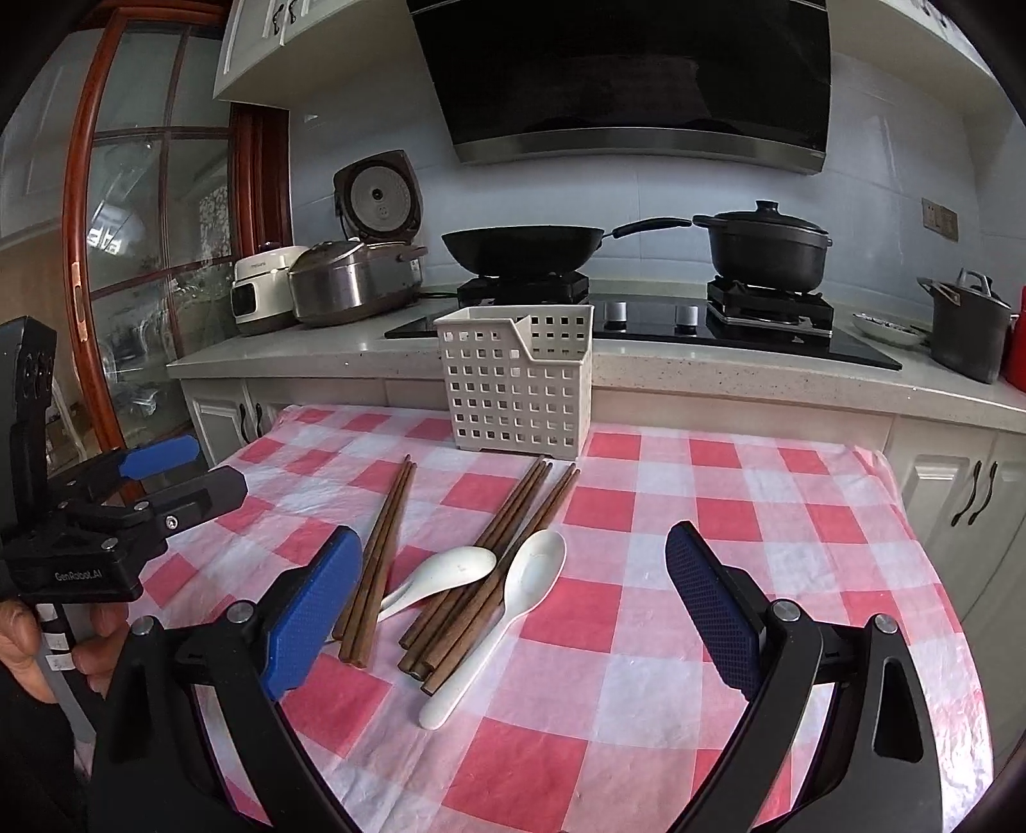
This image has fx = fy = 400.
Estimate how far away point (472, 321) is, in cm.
35.9
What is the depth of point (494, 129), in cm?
74.8
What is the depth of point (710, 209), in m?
0.786
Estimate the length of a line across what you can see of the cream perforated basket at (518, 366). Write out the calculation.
Physical size ≈ 15.9 cm
Opposite edges: (514, 305), (514, 450)
Size in pixels = 450 - 305 = 145 px
